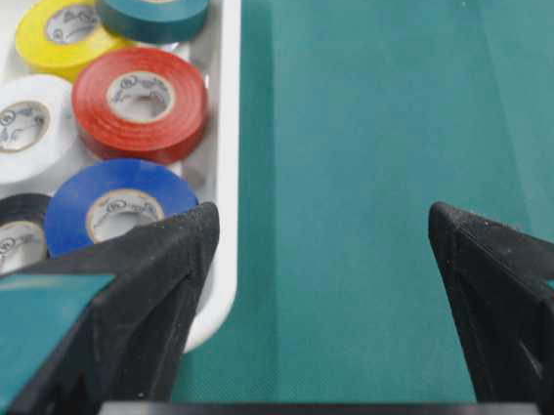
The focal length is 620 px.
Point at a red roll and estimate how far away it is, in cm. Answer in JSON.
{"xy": [140, 99], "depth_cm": 37.1}
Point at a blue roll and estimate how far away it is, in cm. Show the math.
Location: (154, 4)
Edges: (96, 3), (208, 3)
Apparent size = 208 − 96 = 112 px
Physical size ≈ 6.8 cm
Distance = focal length × physical size ÷ apparent size = 620 × 6.8 ÷ 112 = 37.6 cm
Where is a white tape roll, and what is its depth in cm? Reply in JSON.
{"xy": [42, 152], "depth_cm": 34.4}
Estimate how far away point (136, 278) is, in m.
0.11
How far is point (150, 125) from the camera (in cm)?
33.7
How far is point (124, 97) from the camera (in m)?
0.36
